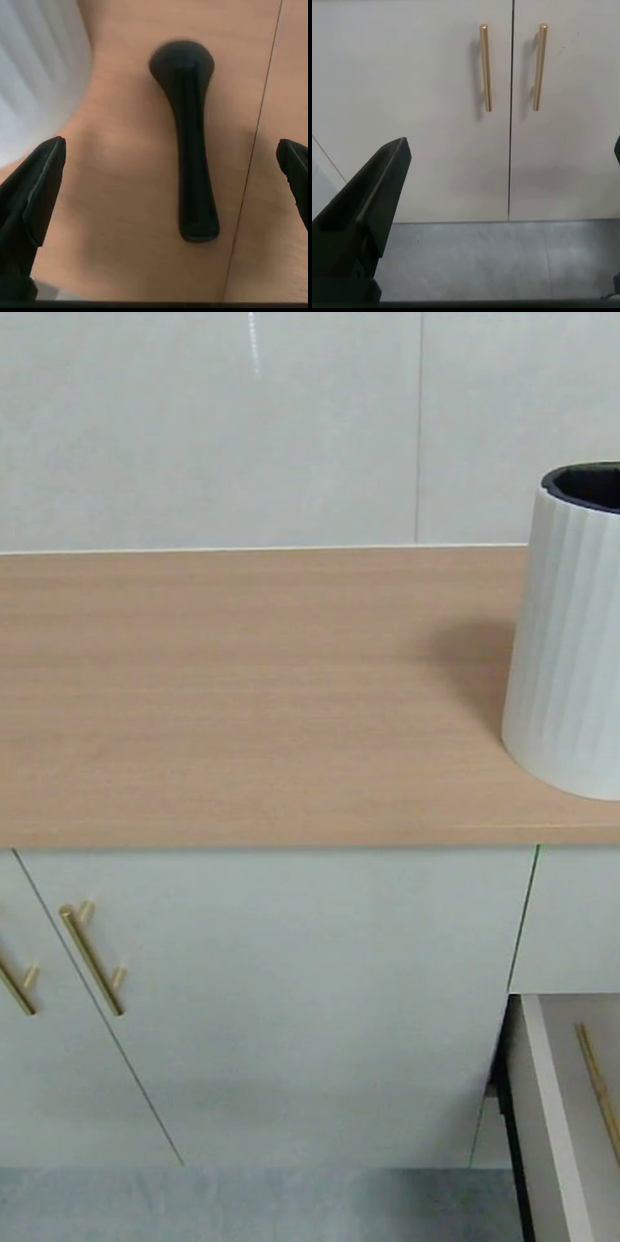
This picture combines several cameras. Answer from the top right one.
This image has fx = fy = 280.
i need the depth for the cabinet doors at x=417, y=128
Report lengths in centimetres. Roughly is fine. Around 59 cm
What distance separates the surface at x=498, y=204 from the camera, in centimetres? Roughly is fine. Around 79 cm
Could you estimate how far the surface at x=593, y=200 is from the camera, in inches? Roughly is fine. Around 30 in
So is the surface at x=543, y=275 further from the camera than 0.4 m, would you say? Yep
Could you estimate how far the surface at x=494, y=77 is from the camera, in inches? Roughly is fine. Around 19 in
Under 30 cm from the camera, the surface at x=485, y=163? Nope
